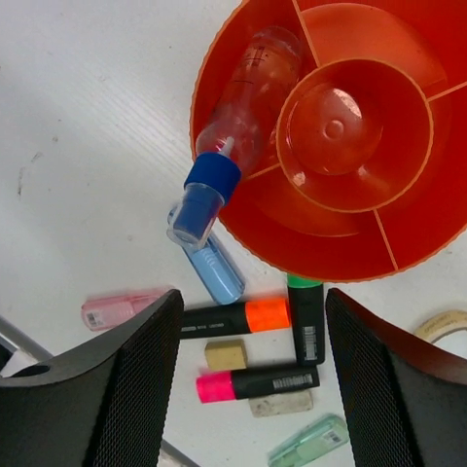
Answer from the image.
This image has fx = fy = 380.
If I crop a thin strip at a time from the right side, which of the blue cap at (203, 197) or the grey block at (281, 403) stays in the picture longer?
the blue cap
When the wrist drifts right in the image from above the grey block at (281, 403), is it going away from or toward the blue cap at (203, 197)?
away from
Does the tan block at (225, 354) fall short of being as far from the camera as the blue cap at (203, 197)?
no
